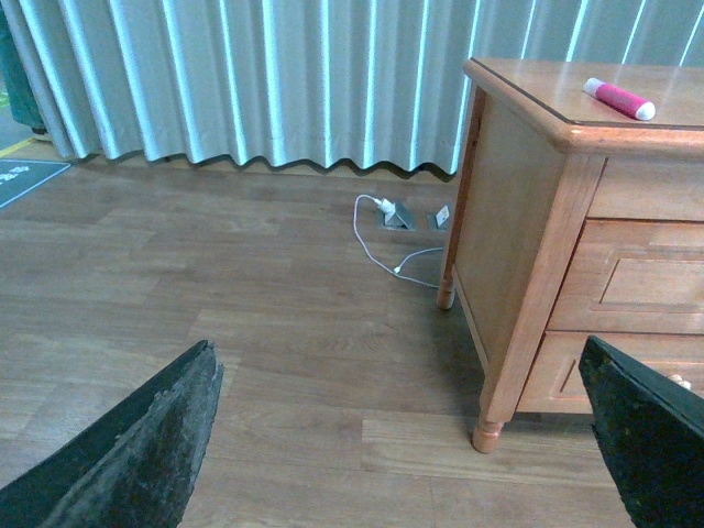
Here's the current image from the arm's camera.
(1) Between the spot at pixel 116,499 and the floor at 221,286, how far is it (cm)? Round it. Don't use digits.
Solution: One hundred four centimetres
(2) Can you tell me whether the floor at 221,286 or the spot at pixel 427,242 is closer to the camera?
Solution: The floor at 221,286
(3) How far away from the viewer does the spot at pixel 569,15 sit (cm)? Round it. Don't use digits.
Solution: One hundred thirty-two centimetres
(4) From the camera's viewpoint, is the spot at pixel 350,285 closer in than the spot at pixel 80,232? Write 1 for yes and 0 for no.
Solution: 1
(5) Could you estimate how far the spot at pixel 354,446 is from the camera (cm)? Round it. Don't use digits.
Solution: Seventy centimetres
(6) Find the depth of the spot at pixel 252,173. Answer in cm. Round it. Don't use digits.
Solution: One hundred sixty-nine centimetres
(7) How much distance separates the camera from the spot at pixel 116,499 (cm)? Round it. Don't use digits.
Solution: Six centimetres
